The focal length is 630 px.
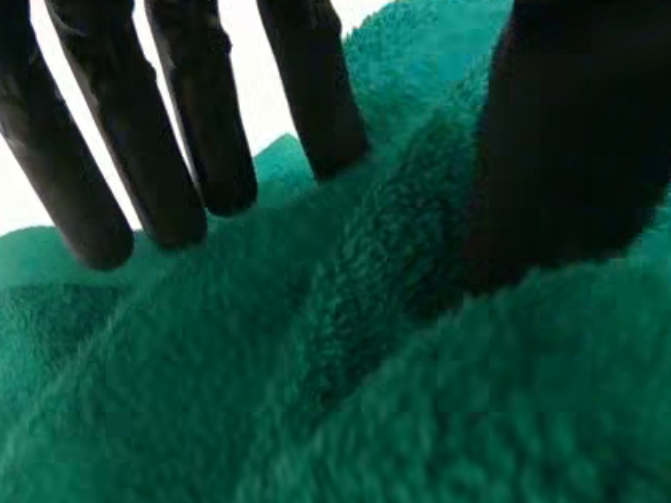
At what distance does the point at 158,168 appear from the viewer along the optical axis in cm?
14.1

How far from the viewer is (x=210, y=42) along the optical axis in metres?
0.141

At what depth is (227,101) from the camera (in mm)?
147

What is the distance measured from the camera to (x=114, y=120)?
13.3 cm

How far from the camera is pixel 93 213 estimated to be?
0.131 m

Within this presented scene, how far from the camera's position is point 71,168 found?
126mm

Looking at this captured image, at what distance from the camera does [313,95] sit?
153mm
